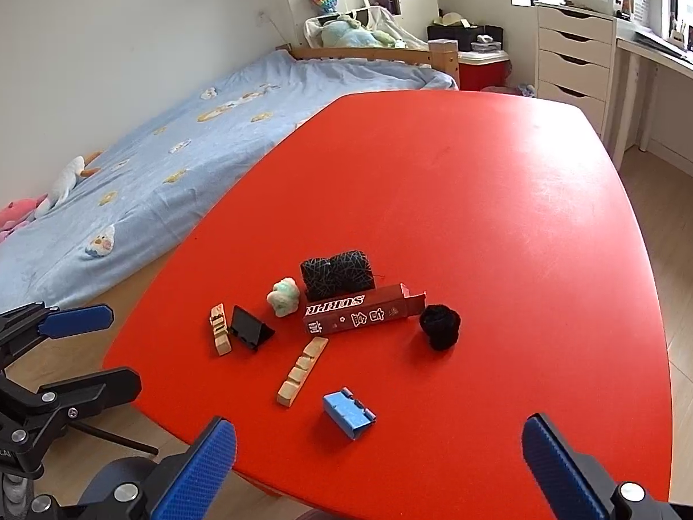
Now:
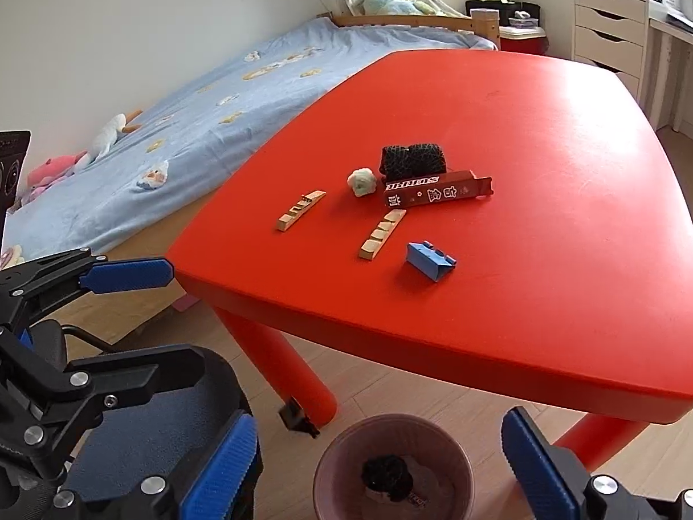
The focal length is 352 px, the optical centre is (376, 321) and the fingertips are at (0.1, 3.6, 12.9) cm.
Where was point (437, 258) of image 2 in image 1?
[355, 414]
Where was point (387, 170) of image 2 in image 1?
[307, 288]
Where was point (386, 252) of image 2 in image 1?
[304, 397]
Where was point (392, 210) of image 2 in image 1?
[313, 339]
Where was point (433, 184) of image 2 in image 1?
[357, 307]
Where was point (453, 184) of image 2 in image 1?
[380, 306]
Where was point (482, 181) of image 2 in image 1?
[414, 300]
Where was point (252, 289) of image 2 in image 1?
[172, 426]
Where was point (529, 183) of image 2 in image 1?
[473, 285]
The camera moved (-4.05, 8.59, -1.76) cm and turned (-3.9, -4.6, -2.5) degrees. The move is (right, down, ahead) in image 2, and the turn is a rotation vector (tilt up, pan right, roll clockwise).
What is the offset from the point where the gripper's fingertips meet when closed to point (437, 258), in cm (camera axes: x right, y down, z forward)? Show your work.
Same point in image 1: (355, 414)
Lens distortion: small
With the camera's turn undone = (355, 414) rotated by (3.9, 4.6, 2.5) degrees = (380, 388)
Parallax in y = 388 - 258 = 130 px
Pixels from centre = 388 - 321 = 67 px
Depth = (focal length * move down - pixels from centre * move ahead) / parallax = (352 * 8.59 - 67 * (-1.76)) / 130 = (3023.68 - (-117.92)) / 130 = 3141.6 / 130 = 24.2 cm
Right of the camera: about 4.3 cm
Down from the camera: about -4.5 cm
From the fingertips = (right, down, depth) - fingertips = (4.3, -4.5, 24.2) - (0.1, 3.6, 12.9) = (4.2, -8.1, 11.3) cm
Between the fingers? no
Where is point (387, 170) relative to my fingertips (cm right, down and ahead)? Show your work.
Same point in image 1: (307, 288)
Lens distortion: too large to triangulate
Depth: about 29.3 cm
Right of the camera: about 1.0 cm
Down from the camera: about -13.5 cm
From the fingertips = (right, down, depth) - fingertips = (1.0, -13.5, 29.3) - (0.1, 3.6, 12.9) = (0.9, -17.1, 16.4) cm
Between the fingers? no
